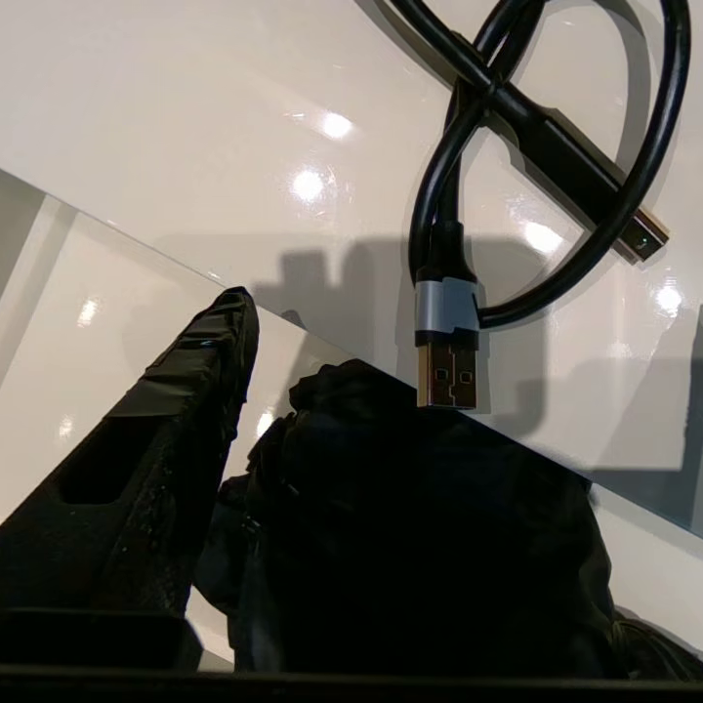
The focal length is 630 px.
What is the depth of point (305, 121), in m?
0.131
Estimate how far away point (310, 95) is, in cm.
13.1
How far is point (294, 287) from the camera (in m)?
0.134
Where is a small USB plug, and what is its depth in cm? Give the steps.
Position in the image: (445, 338)
Endpoints: (446, 277), (446, 407)
Size in the image = 407 − 277 = 130 px
Real size ≈ 2.5 cm
Distance from the camera = focal length × real size / size in the image = 630 × 2.5 / 130 = 12.1 cm
